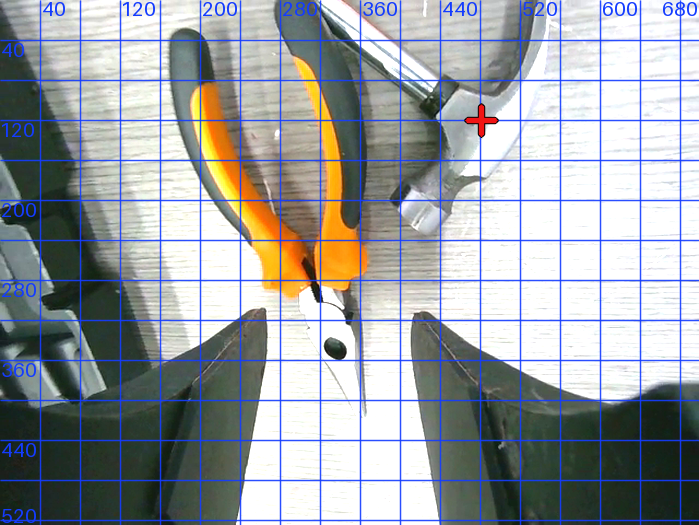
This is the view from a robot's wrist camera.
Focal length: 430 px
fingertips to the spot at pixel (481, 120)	7.8 cm.
